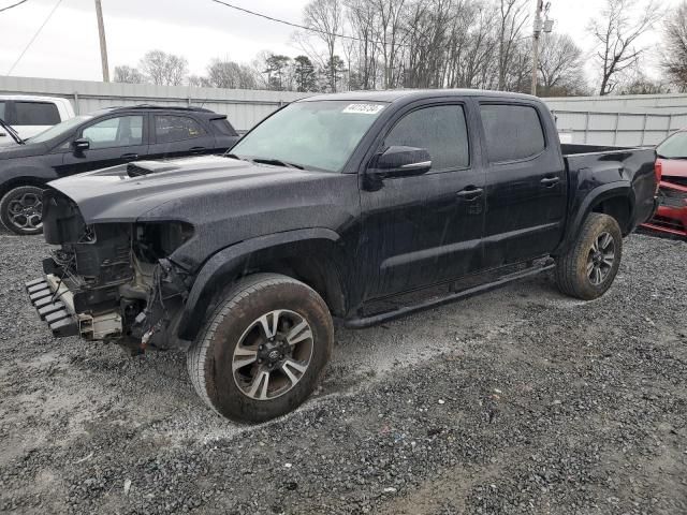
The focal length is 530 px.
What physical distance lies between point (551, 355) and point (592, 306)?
129cm

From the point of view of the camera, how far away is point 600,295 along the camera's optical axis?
16.8 ft

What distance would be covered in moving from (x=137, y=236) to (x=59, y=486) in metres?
1.26

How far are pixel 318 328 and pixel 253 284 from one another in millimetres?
491

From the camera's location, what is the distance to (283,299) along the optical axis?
291 cm

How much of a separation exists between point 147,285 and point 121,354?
47.7 inches

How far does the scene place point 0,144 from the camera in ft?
26.2

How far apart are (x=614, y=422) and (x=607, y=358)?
3.00 ft

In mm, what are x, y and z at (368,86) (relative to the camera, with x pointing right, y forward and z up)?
(1919, 40031, 13027)

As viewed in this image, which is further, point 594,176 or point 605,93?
point 605,93

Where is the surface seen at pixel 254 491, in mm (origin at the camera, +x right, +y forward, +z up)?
(-416, 2473, -1102)

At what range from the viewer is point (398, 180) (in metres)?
3.36

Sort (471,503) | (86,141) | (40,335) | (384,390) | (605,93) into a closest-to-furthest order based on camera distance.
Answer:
(471,503)
(384,390)
(40,335)
(86,141)
(605,93)

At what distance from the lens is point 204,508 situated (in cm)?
237

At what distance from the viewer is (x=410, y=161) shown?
311 cm

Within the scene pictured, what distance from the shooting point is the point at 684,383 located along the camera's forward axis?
3.52m

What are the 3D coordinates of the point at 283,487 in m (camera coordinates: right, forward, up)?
(-0.28, 2.50, -1.10)

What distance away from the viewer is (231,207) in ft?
9.04

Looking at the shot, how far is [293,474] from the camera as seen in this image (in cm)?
259

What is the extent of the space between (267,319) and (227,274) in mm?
357

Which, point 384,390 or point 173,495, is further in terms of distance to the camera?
point 384,390

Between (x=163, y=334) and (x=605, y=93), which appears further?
(x=605, y=93)

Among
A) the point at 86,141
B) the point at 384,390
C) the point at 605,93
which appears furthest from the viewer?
the point at 605,93
